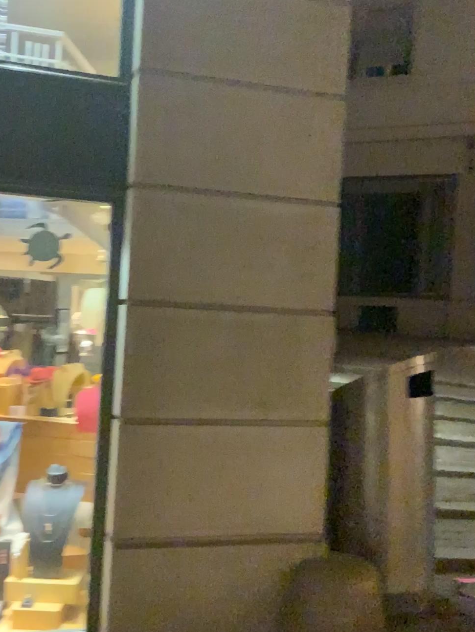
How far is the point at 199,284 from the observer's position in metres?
3.20

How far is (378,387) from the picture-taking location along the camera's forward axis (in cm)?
359

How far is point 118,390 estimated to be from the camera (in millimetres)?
3119

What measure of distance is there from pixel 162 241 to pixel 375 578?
182 cm

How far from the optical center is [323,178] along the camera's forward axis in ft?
10.9

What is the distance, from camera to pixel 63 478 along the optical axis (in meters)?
3.53

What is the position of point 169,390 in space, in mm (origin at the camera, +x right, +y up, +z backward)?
(-273, -303, -3168)

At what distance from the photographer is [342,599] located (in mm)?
3186

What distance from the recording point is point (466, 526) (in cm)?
456

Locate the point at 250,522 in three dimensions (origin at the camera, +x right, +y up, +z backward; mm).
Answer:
(54, -859, -3280)

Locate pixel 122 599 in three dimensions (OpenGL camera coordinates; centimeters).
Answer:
(-45, -112, -312)

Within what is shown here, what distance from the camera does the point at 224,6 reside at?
10.5ft

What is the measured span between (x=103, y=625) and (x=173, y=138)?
1957 millimetres

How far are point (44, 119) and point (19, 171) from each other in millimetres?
237

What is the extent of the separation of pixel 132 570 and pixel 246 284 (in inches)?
48.6

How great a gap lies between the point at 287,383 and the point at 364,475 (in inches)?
25.1

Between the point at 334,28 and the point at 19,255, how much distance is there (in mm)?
1661

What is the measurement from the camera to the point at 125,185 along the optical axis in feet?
10.3
